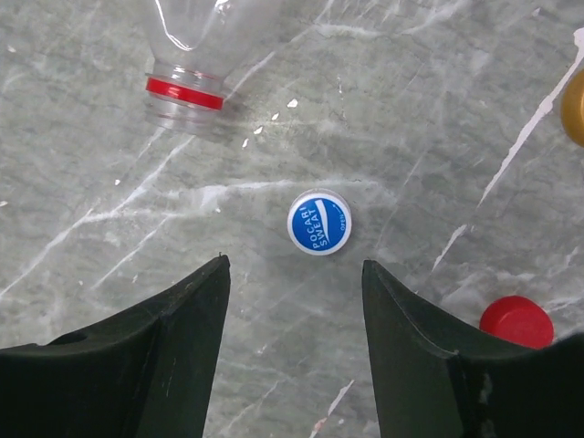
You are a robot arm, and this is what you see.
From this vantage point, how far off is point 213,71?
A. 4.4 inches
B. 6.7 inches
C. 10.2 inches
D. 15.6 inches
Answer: B. 6.7 inches
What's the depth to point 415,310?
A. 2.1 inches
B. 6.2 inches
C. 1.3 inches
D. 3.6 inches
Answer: D. 3.6 inches
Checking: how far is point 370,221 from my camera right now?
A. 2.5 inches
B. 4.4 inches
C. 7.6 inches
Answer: C. 7.6 inches
